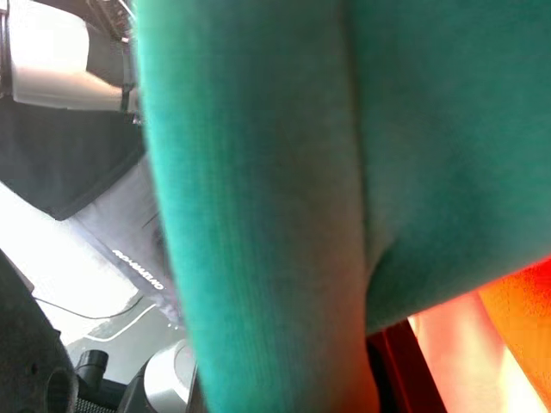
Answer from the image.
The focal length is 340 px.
**Question:** What's the camera depth reading for the spot at pixel (295,317) (cm)? Just the number.
**Answer:** 5.7

**Question:** Where along the depth axis is the spot at pixel (459,71), counting from the camera (cm)? Just the number.
**Answer:** 5.9

**Question:** Which of the spot at pixel (141,209) and the spot at pixel (510,119) is the camera farther from?
**Answer:** spot at pixel (141,209)

**Question:** How far away does the spot at pixel (210,329) sit from the point where this was shot (cm)? Just the number.
**Answer:** 5.8

